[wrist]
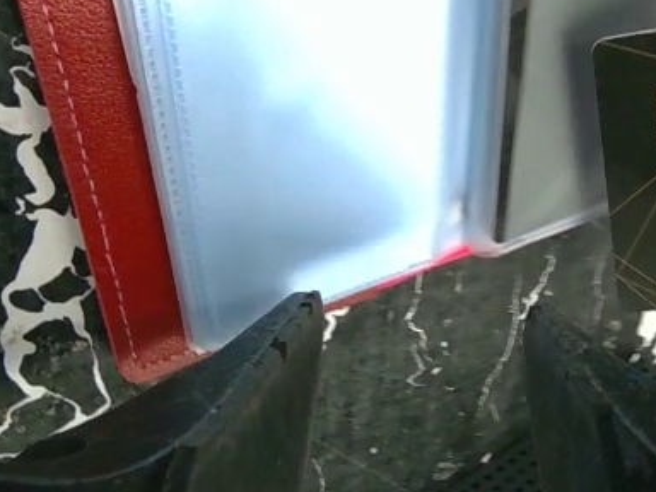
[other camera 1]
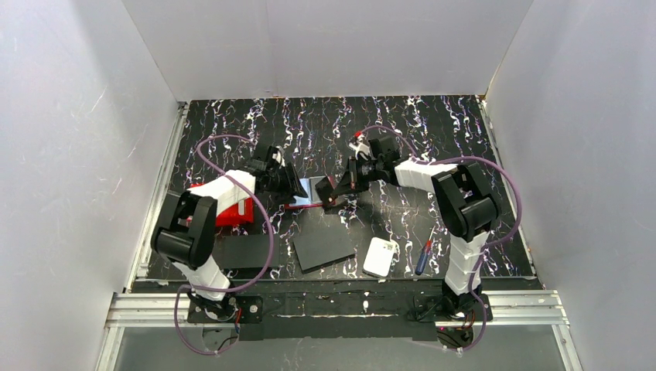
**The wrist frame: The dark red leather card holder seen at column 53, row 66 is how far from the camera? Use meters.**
0.119

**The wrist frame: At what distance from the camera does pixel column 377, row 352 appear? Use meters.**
0.194

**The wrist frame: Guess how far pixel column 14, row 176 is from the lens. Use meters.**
0.132

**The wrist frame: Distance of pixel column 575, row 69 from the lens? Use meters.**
0.155

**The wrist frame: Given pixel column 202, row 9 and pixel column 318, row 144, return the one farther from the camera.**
pixel column 318, row 144

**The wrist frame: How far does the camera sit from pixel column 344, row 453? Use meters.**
0.209

